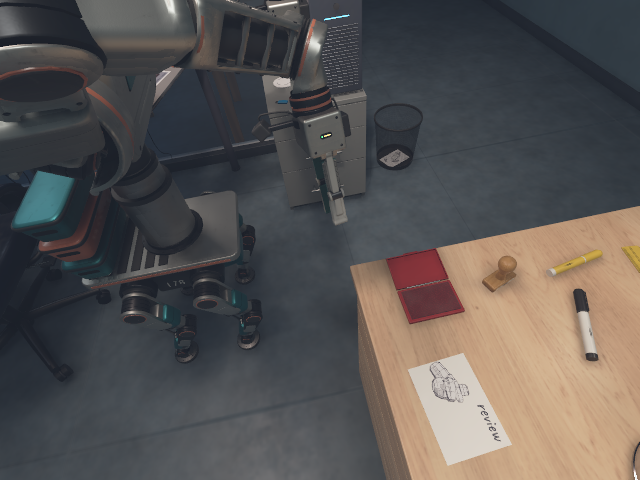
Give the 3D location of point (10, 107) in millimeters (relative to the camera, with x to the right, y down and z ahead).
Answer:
(-254, -109, 288)

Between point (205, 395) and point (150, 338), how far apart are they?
1.259 feet

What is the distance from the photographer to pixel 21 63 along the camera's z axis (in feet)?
0.720

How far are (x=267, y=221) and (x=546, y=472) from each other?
1578 mm

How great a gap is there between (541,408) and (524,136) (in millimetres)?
2018

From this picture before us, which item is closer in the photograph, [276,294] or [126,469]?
[126,469]

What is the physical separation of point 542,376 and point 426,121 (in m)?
2.034

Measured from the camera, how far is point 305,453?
1203 millimetres

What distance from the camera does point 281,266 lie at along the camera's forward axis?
1702 mm

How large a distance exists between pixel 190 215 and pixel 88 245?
0.926 ft

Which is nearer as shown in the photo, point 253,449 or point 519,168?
point 253,449

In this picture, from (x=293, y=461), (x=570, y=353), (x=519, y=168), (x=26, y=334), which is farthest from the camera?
(x=519, y=168)

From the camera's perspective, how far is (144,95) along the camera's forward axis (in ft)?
2.638

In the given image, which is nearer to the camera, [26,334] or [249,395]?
[249,395]

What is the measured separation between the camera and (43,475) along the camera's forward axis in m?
1.237

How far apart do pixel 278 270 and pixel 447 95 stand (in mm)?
1800

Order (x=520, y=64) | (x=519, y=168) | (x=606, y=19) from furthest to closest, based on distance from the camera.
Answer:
(x=520, y=64)
(x=606, y=19)
(x=519, y=168)

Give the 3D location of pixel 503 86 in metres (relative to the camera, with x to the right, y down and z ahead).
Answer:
(1.305, -1.091, 2.494)

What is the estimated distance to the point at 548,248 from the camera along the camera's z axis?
74.5cm

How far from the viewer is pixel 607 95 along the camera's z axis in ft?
7.581

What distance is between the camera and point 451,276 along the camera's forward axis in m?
0.725

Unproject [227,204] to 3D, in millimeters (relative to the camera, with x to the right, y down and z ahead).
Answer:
(-317, -122, 1203)

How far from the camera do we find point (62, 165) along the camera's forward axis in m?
0.477
